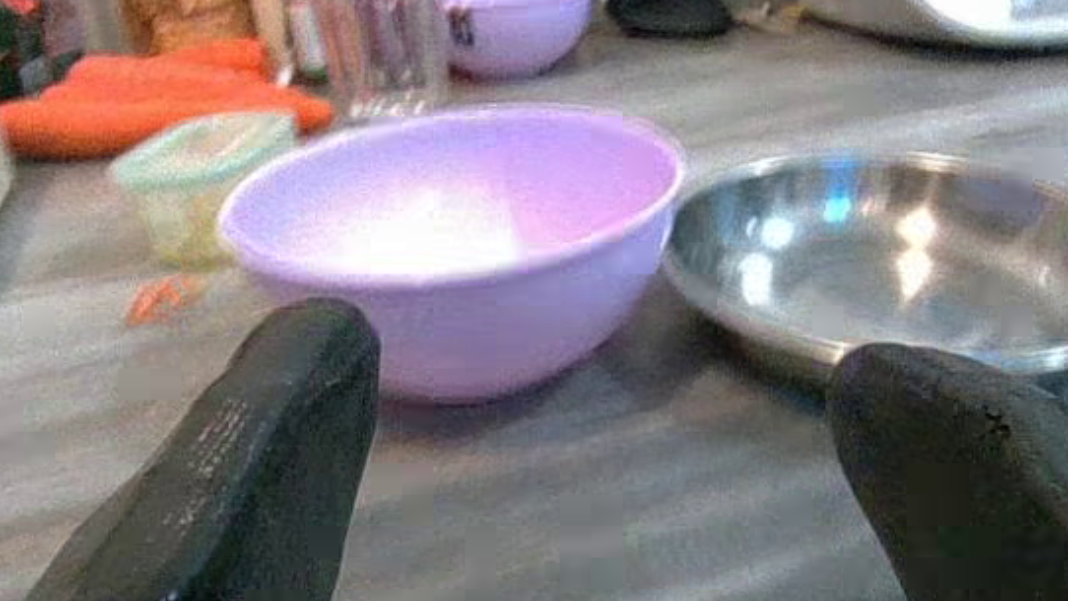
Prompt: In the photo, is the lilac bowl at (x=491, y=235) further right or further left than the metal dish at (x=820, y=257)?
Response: left

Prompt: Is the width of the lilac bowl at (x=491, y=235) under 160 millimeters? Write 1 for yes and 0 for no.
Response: 1

